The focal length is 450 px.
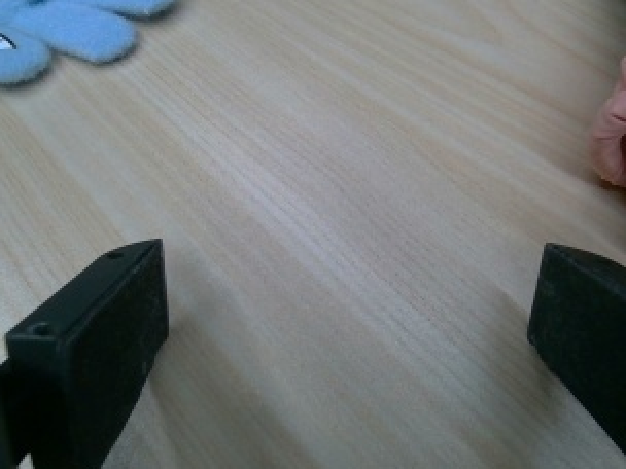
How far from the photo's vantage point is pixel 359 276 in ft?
0.36

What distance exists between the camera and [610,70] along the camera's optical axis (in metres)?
0.14

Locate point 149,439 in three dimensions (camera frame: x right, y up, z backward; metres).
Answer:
(-0.034, -0.042, -0.091)

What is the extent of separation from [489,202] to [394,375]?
5.4 cm

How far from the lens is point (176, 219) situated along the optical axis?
11.6 cm

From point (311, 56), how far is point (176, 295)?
3.48 inches

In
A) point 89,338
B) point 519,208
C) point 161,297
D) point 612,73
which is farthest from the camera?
point 612,73

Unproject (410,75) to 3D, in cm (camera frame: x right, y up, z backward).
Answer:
(3.1, 5.1, -14.2)

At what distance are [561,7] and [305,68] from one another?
9.7 cm

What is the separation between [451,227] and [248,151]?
0.195ft

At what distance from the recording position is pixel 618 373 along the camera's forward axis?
0.07 metres

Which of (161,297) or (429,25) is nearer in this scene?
(161,297)

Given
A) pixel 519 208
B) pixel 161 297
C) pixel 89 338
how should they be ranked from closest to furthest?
1. pixel 89 338
2. pixel 161 297
3. pixel 519 208

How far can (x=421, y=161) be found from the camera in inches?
4.97

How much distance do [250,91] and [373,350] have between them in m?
0.09

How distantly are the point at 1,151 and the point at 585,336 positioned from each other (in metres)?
0.15

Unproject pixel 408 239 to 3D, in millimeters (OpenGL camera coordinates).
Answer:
(24, -1, -115)

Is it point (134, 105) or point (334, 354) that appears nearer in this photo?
point (334, 354)

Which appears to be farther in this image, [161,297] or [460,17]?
[460,17]

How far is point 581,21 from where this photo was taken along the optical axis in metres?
0.16

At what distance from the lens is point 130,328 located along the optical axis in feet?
0.23

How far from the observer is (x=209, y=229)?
4.51 inches

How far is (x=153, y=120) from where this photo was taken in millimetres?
131
